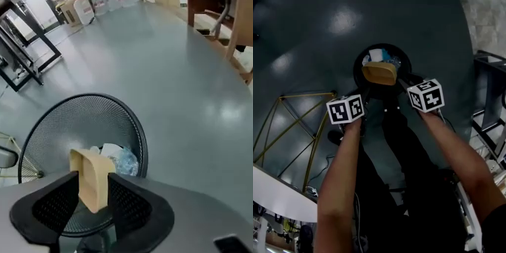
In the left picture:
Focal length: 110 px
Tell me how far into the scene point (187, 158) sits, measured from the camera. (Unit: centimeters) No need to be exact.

37 cm

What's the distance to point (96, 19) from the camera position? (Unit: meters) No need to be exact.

1.40 m

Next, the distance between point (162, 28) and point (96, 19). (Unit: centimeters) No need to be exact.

137 cm

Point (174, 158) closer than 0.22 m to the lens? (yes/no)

no

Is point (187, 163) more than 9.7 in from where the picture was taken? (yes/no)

yes

